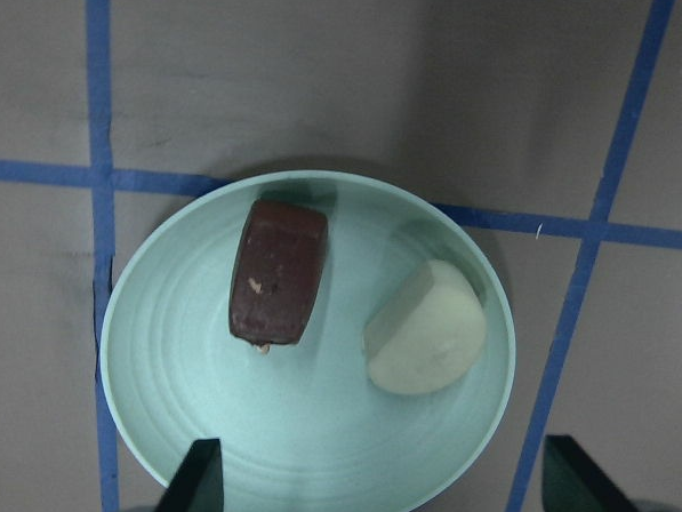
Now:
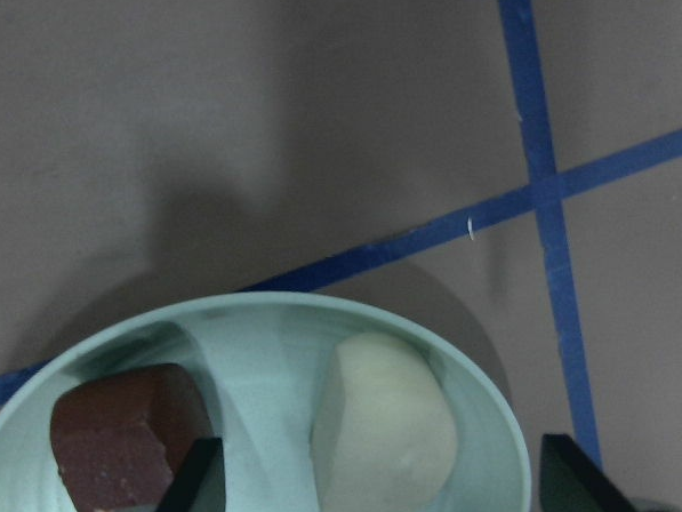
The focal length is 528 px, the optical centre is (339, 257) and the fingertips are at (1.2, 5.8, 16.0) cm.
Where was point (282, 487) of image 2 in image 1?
[330, 349]
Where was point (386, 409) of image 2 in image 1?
[455, 302]
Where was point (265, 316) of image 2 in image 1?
[390, 220]
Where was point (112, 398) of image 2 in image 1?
[297, 214]
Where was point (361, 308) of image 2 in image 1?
[464, 237]
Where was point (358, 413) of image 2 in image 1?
[437, 296]
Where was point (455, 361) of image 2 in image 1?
[498, 303]
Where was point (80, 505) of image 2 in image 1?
[243, 269]
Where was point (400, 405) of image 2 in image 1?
[465, 304]
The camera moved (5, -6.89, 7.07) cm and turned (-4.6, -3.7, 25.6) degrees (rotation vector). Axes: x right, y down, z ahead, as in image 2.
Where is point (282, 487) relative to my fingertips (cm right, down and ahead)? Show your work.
Match in image 1: (330, 349)
Lens distortion: small
With the camera's turn undone = (330, 349) rotated by (4.6, 3.7, -25.6) degrees = (394, 295)
Shift in y = 295 - 487 = -192 px
Pixels from centre = 295 - 257 = 38 px
Depth = (focal length * move down - pixels from centre * move ahead) / shift = (528 * (-6.89) - 38 * 7.07) / (-192) = (-3637.92 - 268.66) / (-192) = -3906.58 / (-192) = 20.3 cm
Right of the camera = (x - centre x) * depth / focal length = (282 - 339) * 20.3 / 528 = -2.2 cm
Down from the camera = (y - centre y) * depth / focal length = (487 - 257) * 20.3 / 528 = 8.8 cm
Offset = (right, down, depth) - fingertips = (-2.2, 8.8, 20.3) - (1.2, 5.8, 16.0) = (-3.4, 3.0, 4.3) cm
Between the fingers? no
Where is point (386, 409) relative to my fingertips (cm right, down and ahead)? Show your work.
Match in image 1: (455, 302)
Lens distortion: small
With the camera's turn undone = (455, 302) rotated by (4.6, 3.7, -25.6) degrees = (489, 198)
Shift in y = 198 - 409 = -211 px
Pixels from centre = 198 - 257 = -59 px
Depth = (focal length * move down - pixels from centre * move ahead) / shift = (528 * (-6.89) - (-59) * 7.07) / (-211) = (-3637.92 - (-417.13)) / (-211) = -3220.79 / (-211) = 15.3 cm
Right of the camera = (x - centre x) * depth / focal length = (386 - 339) * 15.3 / 528 = 1.4 cm
Down from the camera = (y - centre y) * depth / focal length = (409 - 257) * 15.3 / 528 = 4.4 cm
Offset = (right, down, depth) - fingertips = (1.4, 4.4, 15.3) - (1.2, 5.8, 16.0) = (0.2, -1.4, -0.7) cm
Between the fingers? maybe
